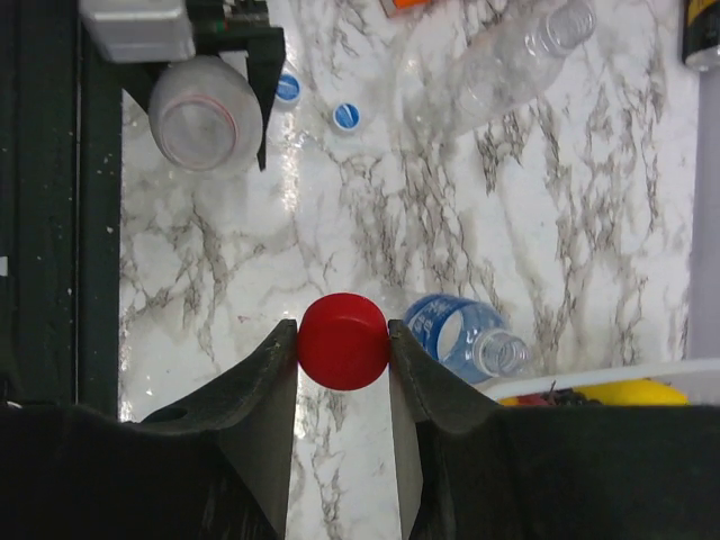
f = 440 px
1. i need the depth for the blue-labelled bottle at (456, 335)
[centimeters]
I'd estimate 31.1 centimeters.
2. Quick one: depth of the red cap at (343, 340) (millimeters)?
Around 141 millimeters.
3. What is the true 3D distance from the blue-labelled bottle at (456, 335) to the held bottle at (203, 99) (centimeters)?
It comes to 21.6 centimeters.
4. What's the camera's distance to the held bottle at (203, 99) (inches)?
I'd estimate 8.5 inches.
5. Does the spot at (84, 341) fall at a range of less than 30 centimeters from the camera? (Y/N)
N.
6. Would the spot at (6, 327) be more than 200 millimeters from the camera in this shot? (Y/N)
Y.
